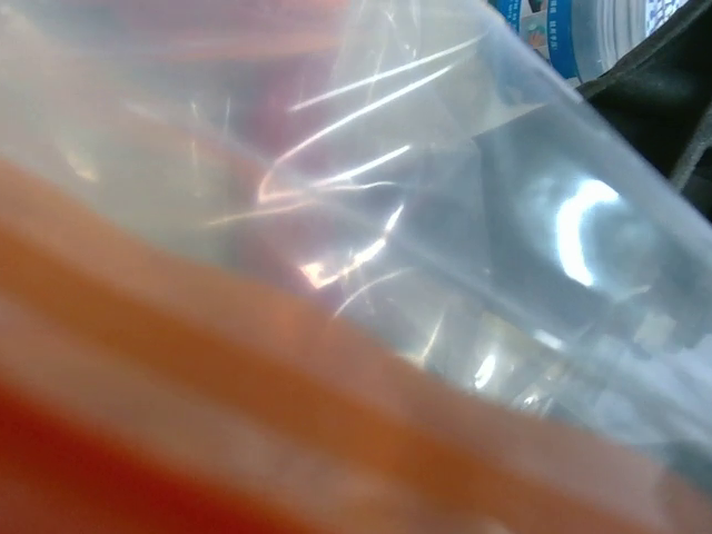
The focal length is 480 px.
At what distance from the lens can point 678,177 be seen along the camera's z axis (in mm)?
105

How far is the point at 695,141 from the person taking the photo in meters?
0.103

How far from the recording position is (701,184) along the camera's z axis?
10.9cm

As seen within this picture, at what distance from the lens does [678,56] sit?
106 millimetres
